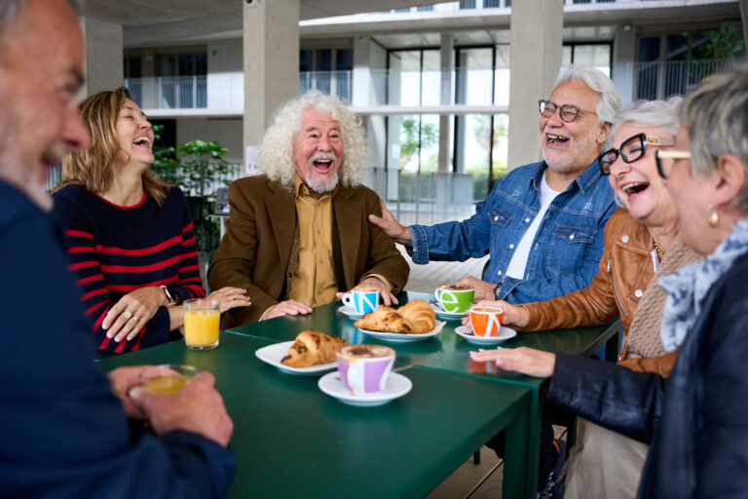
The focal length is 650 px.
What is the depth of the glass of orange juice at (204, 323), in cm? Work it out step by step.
Endpoints: (201, 298), (201, 350)
Physical size ≈ 12.2 cm
Size in pixels = 350 − 298 = 52 px
Depth = focal length × physical size / size in pixels = 650 × 12.2 / 52 = 152.5 cm
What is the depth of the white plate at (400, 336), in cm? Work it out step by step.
Endpoints: (358, 330), (445, 322)
Physical size ≈ 22.9 cm
Size in pixels = √((445 − 358)² + (330 − 322)²) = 87 px
Depth = focal length × physical size / size in pixels = 650 × 22.9 / 87 = 171.1 cm
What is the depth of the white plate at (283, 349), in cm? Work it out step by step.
Endpoints: (254, 353), (337, 365)
Physical size ≈ 17.9 cm
Size in pixels = √((337 − 254)² + (365 − 353)²) = 84 px
Depth = focal length × physical size / size in pixels = 650 × 17.9 / 84 = 138.5 cm
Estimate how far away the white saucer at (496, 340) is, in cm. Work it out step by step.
Endpoints: (455, 332), (517, 333)
Physical size ≈ 16.2 cm
Size in pixels = √((517 − 455)² + (333 − 332)²) = 62 px
Depth = focal length × physical size / size in pixels = 650 × 16.2 / 62 = 169.8 cm
